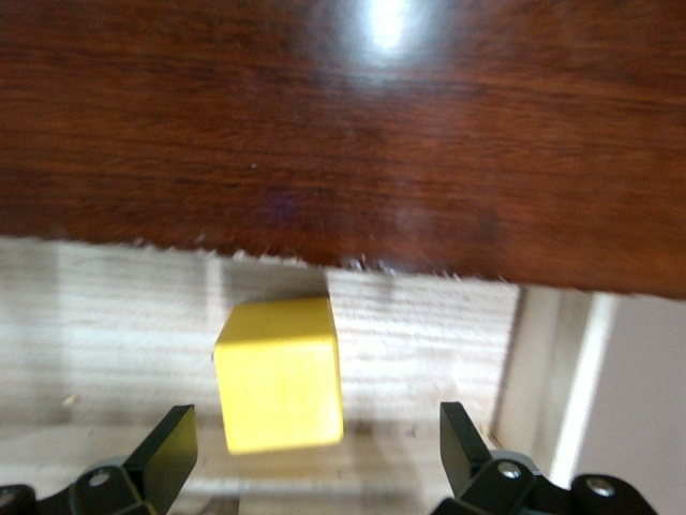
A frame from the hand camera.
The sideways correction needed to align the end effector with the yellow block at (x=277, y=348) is 0.6 inches left.
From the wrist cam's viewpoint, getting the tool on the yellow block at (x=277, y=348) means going up.
